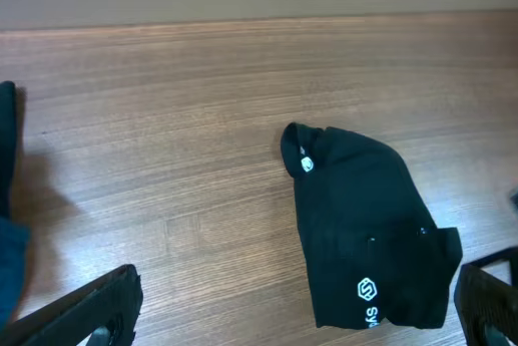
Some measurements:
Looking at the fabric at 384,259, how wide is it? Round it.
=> Something like 0.16 m.
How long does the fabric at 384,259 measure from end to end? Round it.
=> That's around 0.23 m.
